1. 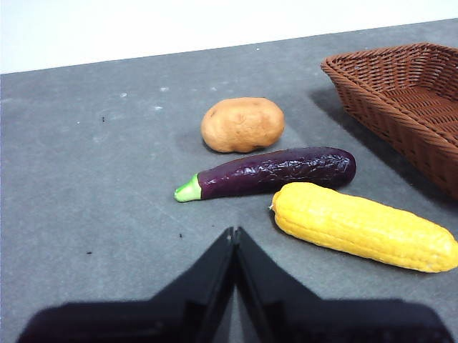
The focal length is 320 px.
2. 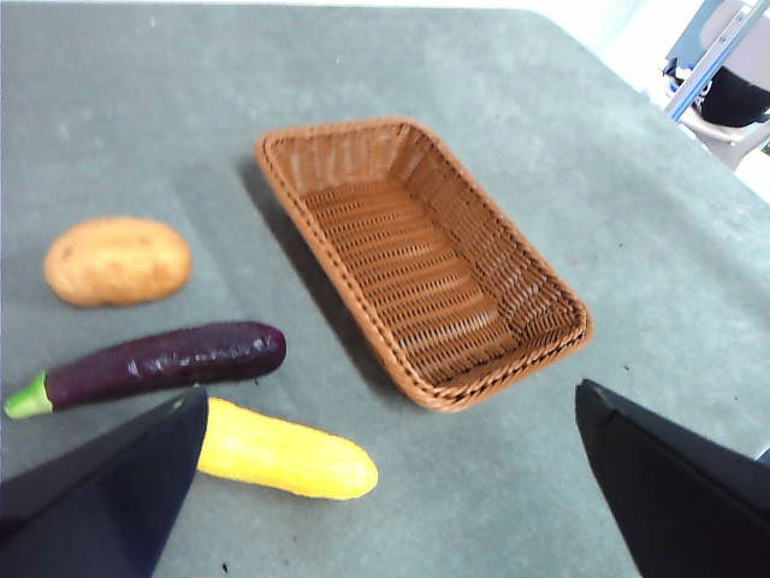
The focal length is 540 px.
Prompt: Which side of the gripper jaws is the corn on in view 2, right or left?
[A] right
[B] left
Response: [B]

